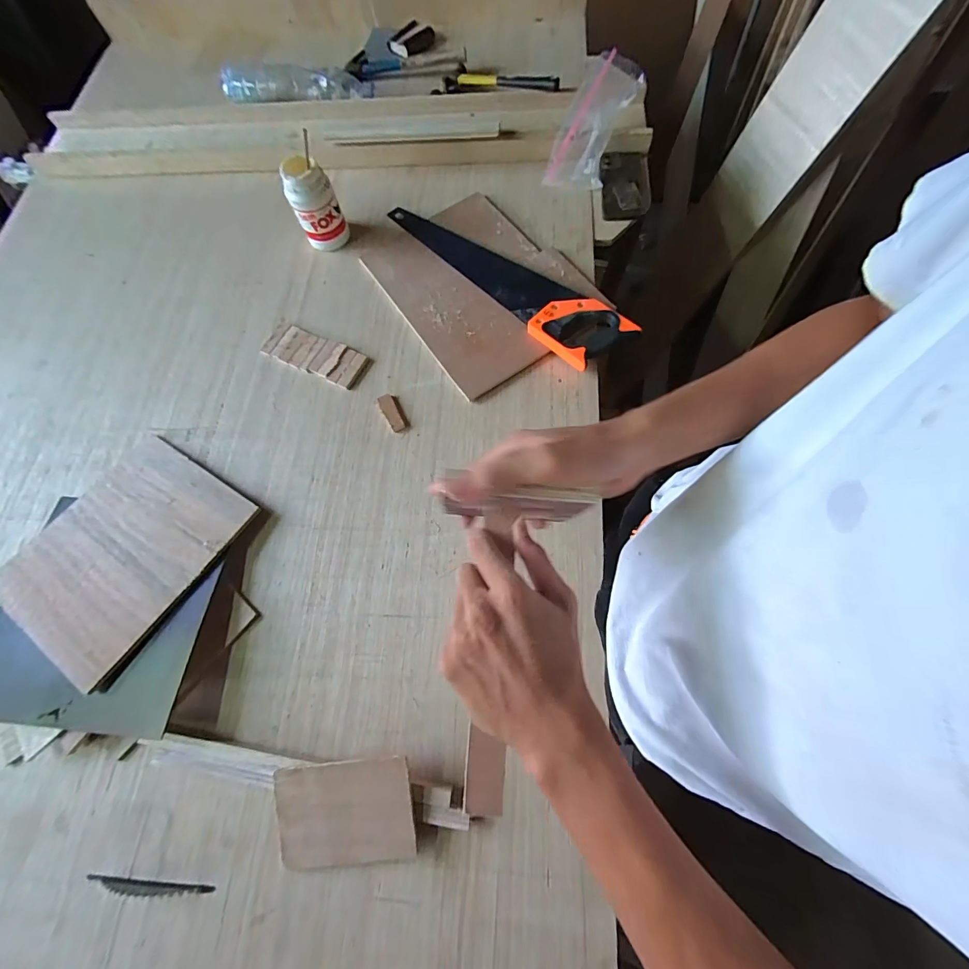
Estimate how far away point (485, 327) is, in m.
0.72
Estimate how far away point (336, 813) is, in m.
0.47
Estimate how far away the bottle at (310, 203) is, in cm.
74.0
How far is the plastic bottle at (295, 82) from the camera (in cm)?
89.9
